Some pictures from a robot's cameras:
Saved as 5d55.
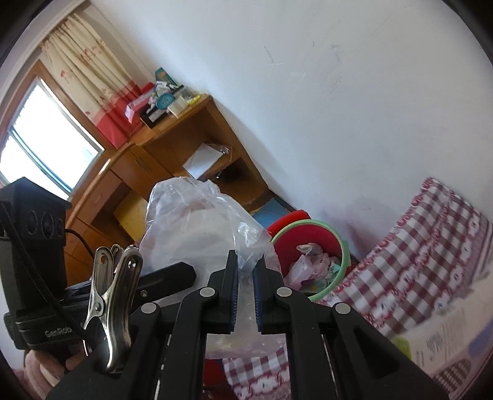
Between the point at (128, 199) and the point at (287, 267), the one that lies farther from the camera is the point at (128, 199).
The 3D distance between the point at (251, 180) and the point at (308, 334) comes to 129cm.
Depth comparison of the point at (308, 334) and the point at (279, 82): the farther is the point at (279, 82).
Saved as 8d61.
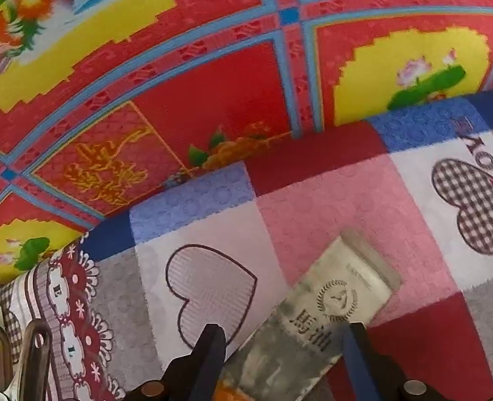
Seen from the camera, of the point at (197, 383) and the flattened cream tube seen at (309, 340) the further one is the flattened cream tube seen at (309, 340).
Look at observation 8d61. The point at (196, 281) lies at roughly 15cm from the camera.
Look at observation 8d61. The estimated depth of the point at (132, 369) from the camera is 14cm.
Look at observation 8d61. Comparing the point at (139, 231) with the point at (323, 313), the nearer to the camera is the point at (323, 313).
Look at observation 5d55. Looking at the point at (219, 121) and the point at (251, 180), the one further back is the point at (251, 180).
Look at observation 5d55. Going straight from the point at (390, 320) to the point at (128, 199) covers 220cm.
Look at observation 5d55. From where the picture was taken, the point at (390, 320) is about 13cm away.
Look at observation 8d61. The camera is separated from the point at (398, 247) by 13cm.
